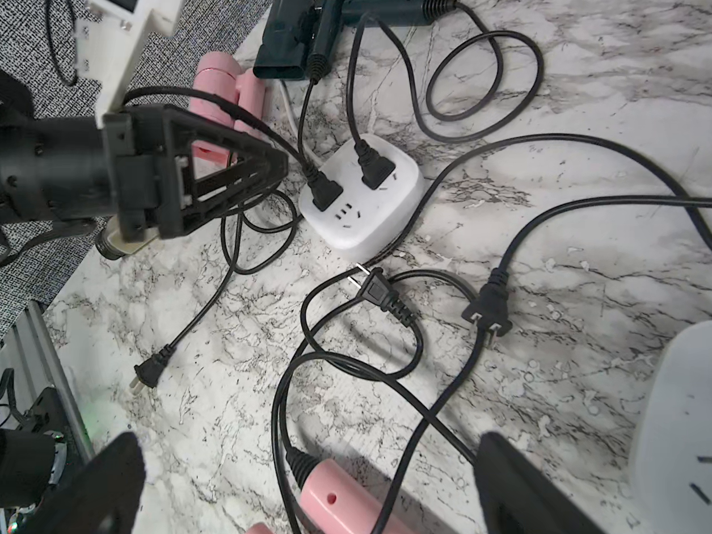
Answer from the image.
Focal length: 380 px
### What's the fingertip-to-target distance if the target is the white power strip near column 365, row 218? Reply in plain English.
The white power strip near column 365, row 218 sits 9.3 inches from the gripper's fingertips.

### Looking at the image, how far left or right of the fingertips is the black plug near column 485, row 312? Reply in plain English.
Relative to the jaws, the side-to-side position of the black plug near column 485, row 312 is 4.4 inches to the right.

### Tell me how much farther the gripper must advance to line up with the black plug near column 485, row 312. Reply in plain English.
To be level with the black plug near column 485, row 312, the gripper must still advance 5.5 inches.

